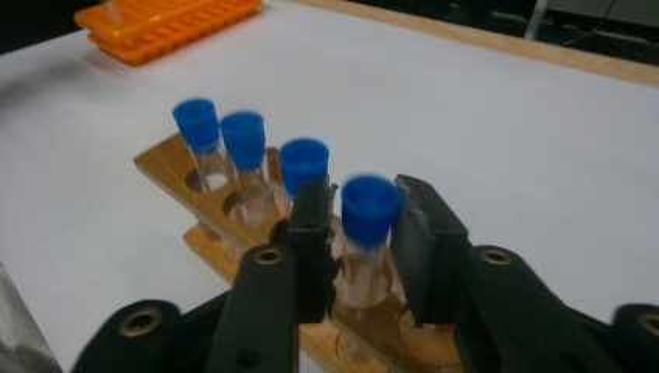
Would cropping away the left half of the photo leave the test tube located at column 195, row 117 in it? Answer: No
If y coordinates were measured upward from the bottom edge of the photo, which of the test tube or the blue cap located at column 369, row 193 would have the smaller y? Answer: The blue cap
Seen from the camera, does reaching the test tube from its left put the hand between the blue cap located at column 369, row 193 and the test tube? Answer: No
Which of the blue cap located at column 369, row 193 or the test tube could a straight wire from the camera reach using the shorter length? Answer: The blue cap
In 'the blue cap located at column 369, row 193 is ___ the camera than the test tube', which phrase, closer to or farther from, would make the sentence right? Answer: Closer to
